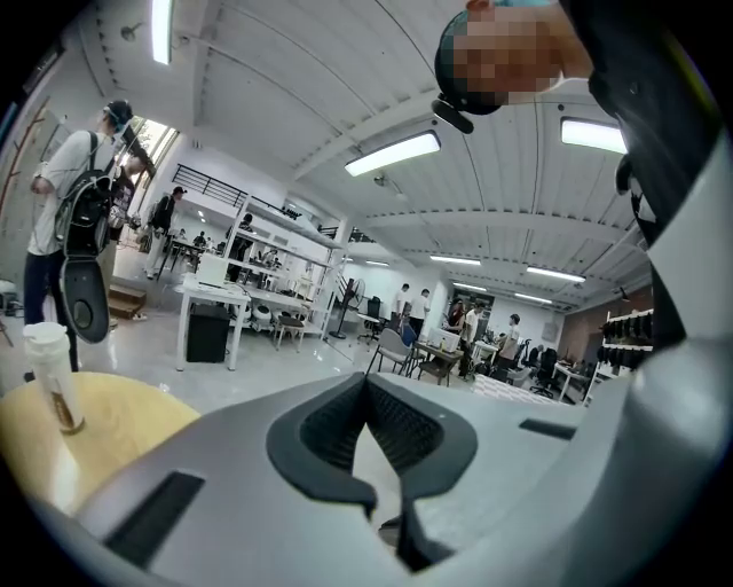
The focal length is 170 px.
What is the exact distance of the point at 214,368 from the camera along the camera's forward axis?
4.146 feet

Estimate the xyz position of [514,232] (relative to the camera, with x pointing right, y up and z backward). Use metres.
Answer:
(2.684, 1.034, -2.434)

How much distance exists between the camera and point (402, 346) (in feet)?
6.831

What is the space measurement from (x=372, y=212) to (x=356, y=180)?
3.682ft

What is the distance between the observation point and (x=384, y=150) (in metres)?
1.443

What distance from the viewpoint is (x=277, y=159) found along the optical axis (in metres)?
2.402

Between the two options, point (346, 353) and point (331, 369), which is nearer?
point (331, 369)

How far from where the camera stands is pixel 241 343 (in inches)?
76.45

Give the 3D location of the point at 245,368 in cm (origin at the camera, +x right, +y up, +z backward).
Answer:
(-123.2, -81.8, -150.6)

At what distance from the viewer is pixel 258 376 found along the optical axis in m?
1.480

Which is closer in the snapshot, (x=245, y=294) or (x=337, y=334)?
(x=245, y=294)

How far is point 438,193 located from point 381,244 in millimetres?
2299

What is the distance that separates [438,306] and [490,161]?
12.935 ft

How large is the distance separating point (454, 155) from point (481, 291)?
182.21 inches

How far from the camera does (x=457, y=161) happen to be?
1625mm

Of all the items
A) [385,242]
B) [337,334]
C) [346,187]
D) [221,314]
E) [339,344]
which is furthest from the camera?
[385,242]

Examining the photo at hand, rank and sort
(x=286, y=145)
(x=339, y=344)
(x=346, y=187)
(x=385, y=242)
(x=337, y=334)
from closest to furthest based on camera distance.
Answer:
(x=286, y=145), (x=346, y=187), (x=339, y=344), (x=337, y=334), (x=385, y=242)

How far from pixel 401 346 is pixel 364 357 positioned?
4.119ft

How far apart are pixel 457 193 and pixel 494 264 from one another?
267.7cm

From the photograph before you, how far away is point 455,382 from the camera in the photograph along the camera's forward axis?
2.994 meters

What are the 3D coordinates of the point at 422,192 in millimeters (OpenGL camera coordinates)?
(924, 1571, -2484)

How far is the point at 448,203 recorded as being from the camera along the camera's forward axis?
2.519 metres

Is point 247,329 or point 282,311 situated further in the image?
point 282,311
